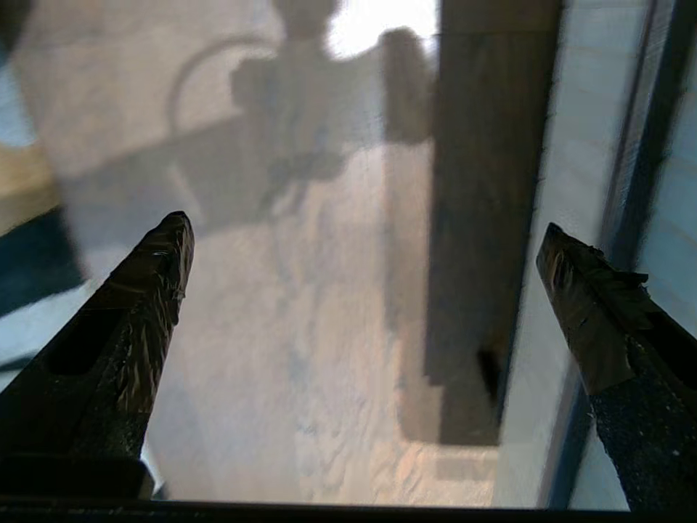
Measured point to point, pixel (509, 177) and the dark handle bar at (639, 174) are 0.271 m apart.
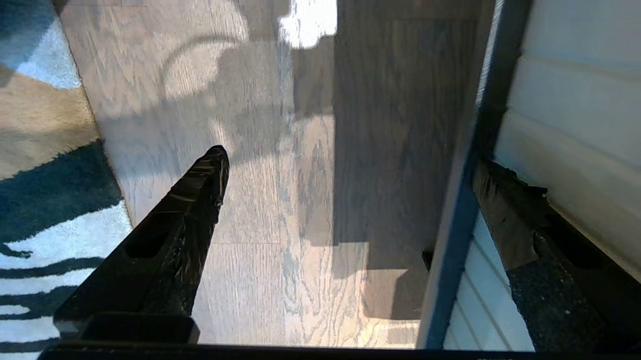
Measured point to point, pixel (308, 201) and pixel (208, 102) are 0.187 m apart.
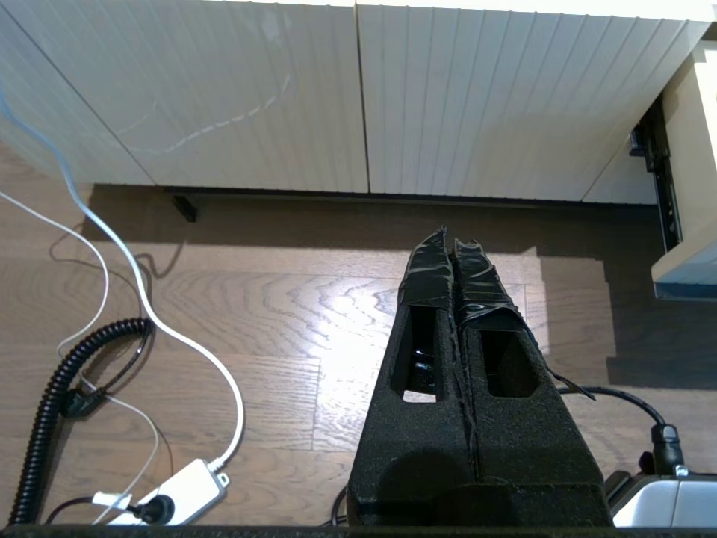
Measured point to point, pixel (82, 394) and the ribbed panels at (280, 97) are 0.521 m apart.
